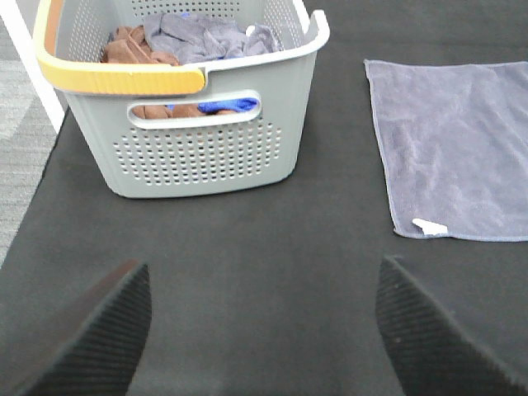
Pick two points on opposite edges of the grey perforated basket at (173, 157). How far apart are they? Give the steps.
True size ≈ 22.2 cm
Opposite edges: (67, 99), (307, 99)
Apparent size = 307 - 67 = 240 px
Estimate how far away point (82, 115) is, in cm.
37.5
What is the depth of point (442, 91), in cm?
63.2
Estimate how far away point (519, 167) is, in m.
0.528
